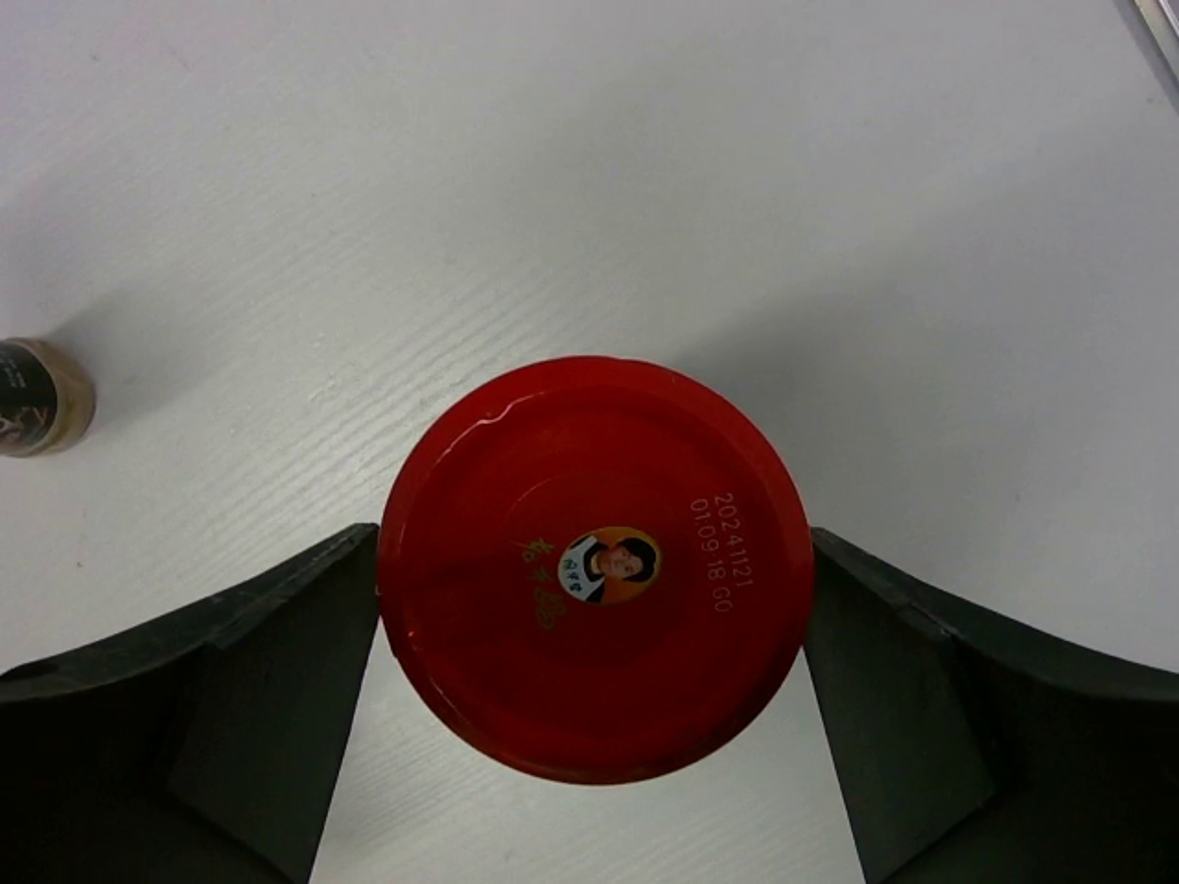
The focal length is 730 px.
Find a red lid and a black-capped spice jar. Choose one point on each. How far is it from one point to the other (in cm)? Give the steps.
Red lid: pixel (599, 566), depth ≈ 10.9 cm
Black-capped spice jar: pixel (46, 391), depth ≈ 22.8 cm
Gap in the image plane ≈ 17.7 cm
Depth gap = 22.8 − 10.9 = 11.9 cm
Total distance = √(gap in the image plane² + depth gap²) = √(17.7² + 11.9²) = 21.3 cm
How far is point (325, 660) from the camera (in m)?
0.117
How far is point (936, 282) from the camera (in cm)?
23.0
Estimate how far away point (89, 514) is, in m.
0.249
